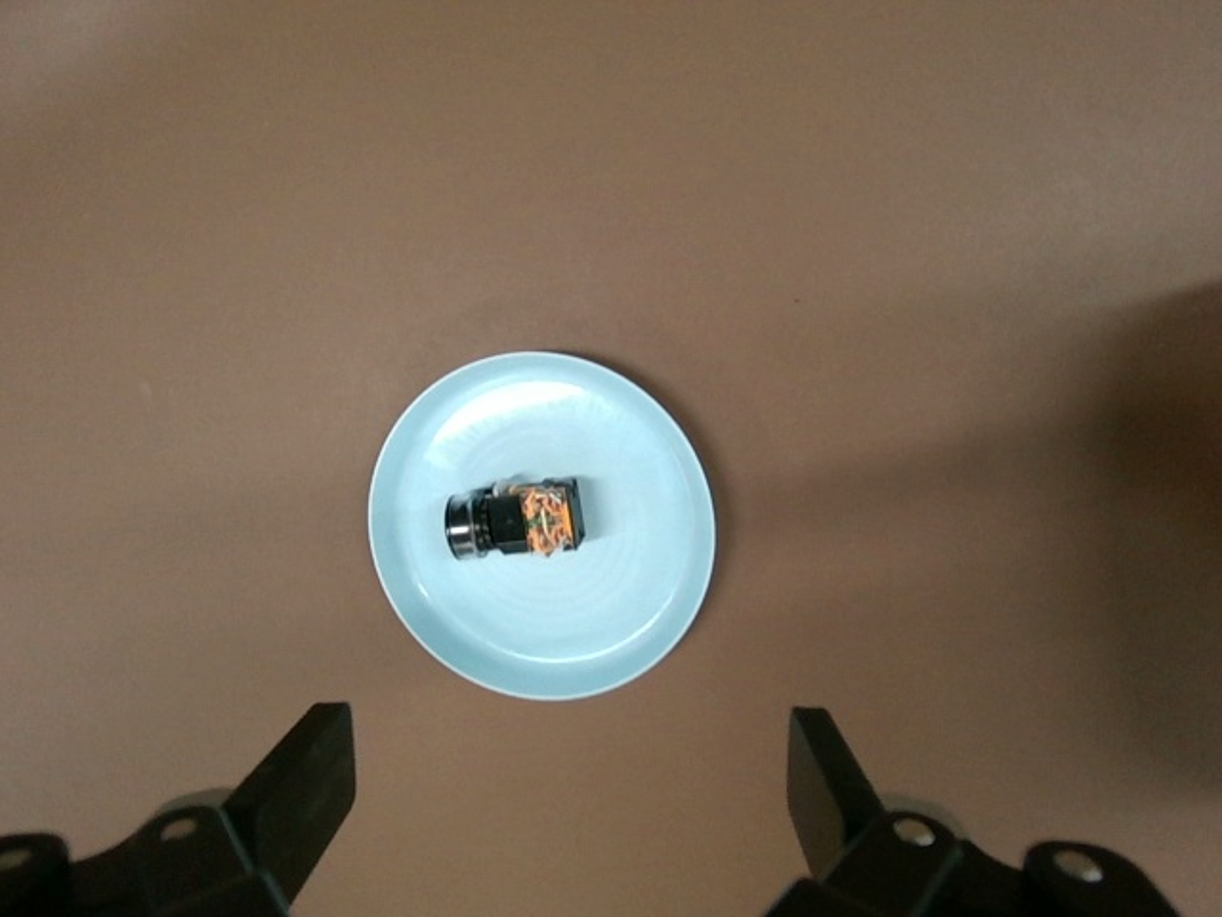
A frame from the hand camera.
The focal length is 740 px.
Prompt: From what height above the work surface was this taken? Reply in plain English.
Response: The camera is 38.2 centimetres above the work surface.

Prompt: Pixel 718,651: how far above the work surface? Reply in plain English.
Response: Relative to the work surface, the height of pixel 718,651 is 0.0 centimetres.

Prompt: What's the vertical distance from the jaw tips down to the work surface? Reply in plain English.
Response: To bring its tips level with the work surface, the hand must descend 23.3 centimetres.

